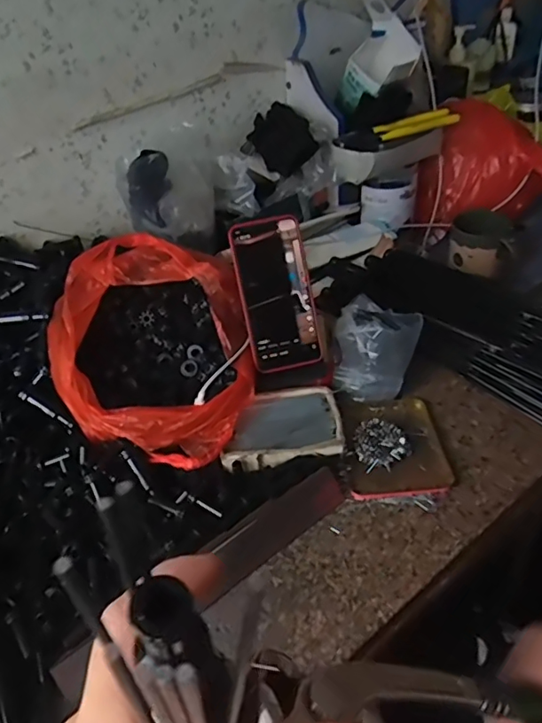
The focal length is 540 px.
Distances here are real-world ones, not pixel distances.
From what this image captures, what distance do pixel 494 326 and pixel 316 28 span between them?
1.966 feet

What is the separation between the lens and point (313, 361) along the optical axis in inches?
23.38

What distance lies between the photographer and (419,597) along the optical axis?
0.467m

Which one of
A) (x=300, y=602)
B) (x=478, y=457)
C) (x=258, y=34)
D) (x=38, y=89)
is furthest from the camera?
(x=258, y=34)

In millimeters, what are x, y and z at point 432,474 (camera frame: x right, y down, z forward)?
(160, 112, 545)

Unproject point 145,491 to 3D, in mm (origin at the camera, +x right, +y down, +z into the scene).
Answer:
(-124, 127, 526)

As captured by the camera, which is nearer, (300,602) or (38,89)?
(300,602)

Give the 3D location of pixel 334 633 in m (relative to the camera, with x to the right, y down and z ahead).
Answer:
(0.051, 0.219, 0.444)

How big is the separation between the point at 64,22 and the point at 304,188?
16.29 inches

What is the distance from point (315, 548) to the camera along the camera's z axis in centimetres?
50.0

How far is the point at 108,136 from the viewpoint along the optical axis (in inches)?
30.01

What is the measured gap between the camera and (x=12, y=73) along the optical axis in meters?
0.645

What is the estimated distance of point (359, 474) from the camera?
0.549m

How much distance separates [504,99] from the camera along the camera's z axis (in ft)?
3.375

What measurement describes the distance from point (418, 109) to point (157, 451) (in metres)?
0.740

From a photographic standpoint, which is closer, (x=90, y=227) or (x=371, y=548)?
(x=371, y=548)

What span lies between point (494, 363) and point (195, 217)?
0.441 meters

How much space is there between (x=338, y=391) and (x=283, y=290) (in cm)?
13.2

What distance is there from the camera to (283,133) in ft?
2.725

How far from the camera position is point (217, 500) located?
1.696 ft

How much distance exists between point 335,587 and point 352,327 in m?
0.277

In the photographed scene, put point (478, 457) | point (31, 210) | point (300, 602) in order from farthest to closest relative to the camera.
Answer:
point (31, 210)
point (478, 457)
point (300, 602)

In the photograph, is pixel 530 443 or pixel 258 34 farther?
pixel 258 34
